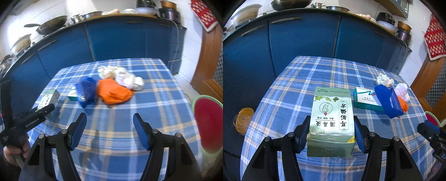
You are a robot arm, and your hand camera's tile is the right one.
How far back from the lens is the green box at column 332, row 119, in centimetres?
10.4 centimetres
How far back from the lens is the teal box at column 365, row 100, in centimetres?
17.4 centimetres
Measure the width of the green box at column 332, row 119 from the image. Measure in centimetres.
5.5 centimetres
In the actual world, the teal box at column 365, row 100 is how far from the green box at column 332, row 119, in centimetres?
10.0 centimetres
